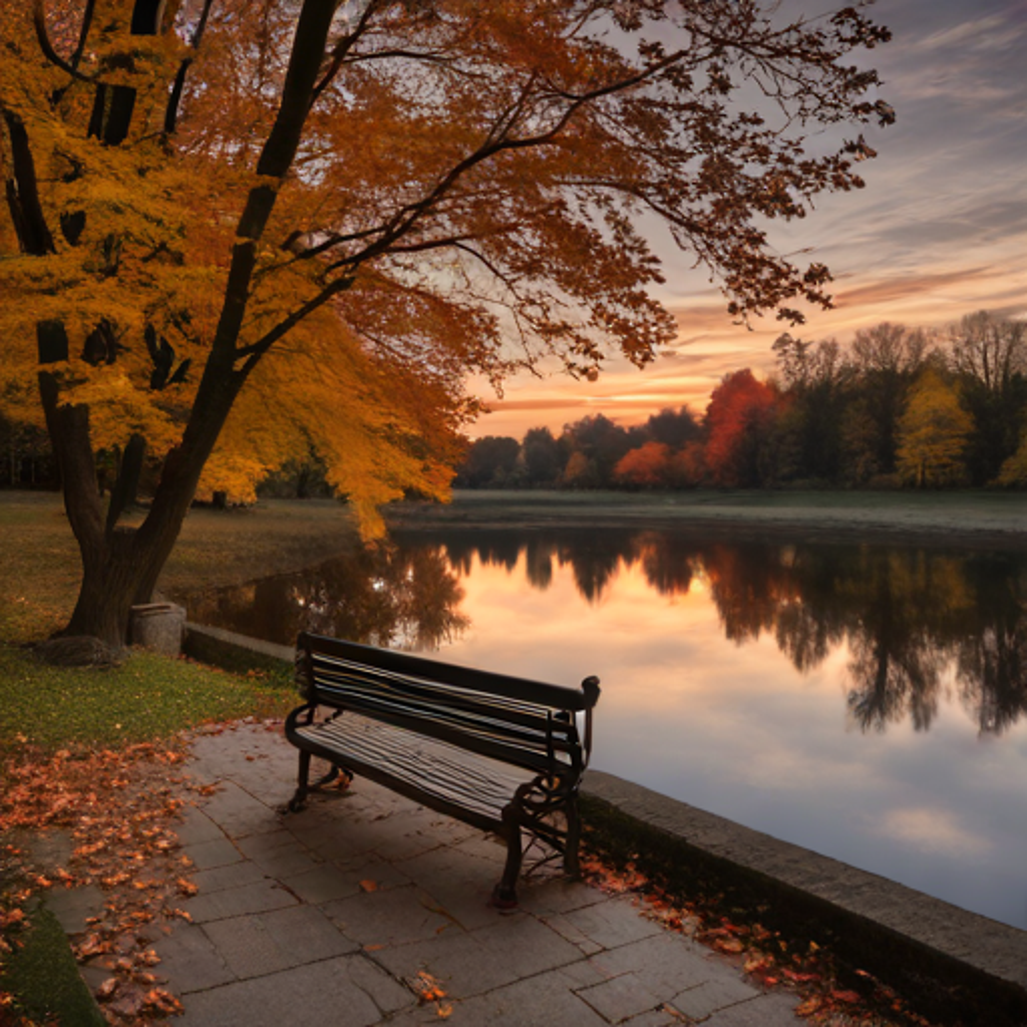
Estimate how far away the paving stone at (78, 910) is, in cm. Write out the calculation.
Edges: (46, 902), (104, 901)
True span ≈ 25.9 cm
Span in pixels = sqrt((104 - 46)^2 + (902 - 901)^2) = 58 px
Focal length ≈ 910 px
Depth = focal length * true span / span in pixels = 910 * 25.9 / 58 = 406.4 cm
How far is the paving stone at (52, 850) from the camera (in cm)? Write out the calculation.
Edges: (50, 827), (50, 872)
True span ≈ 23.4 cm
Span in pixels = 872 - 827 = 45 px
Depth = focal length * true span / span in pixels = 910 * 23.4 / 45 = 473.2 cm
